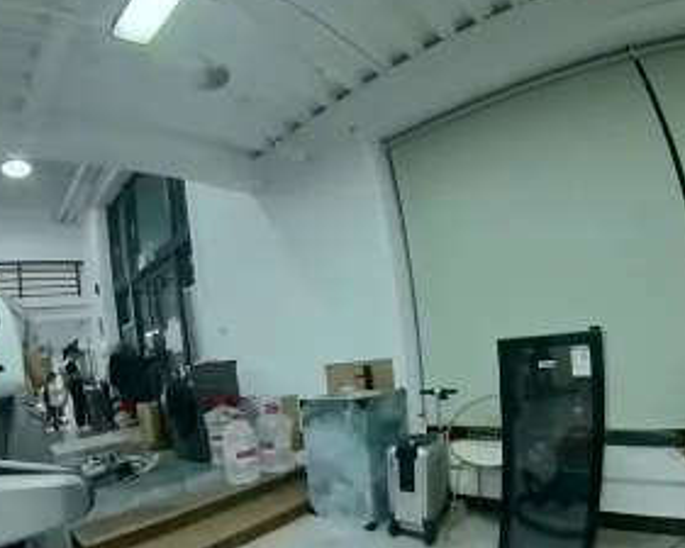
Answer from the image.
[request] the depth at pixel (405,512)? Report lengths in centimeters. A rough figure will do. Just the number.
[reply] 162
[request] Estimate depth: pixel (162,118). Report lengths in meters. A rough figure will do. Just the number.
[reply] 2.36
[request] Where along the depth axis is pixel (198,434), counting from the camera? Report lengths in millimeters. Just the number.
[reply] 2465
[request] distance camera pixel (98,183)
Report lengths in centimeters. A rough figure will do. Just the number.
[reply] 564
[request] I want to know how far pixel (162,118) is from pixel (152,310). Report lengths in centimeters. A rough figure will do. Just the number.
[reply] 326
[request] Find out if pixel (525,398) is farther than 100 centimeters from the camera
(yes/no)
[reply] yes
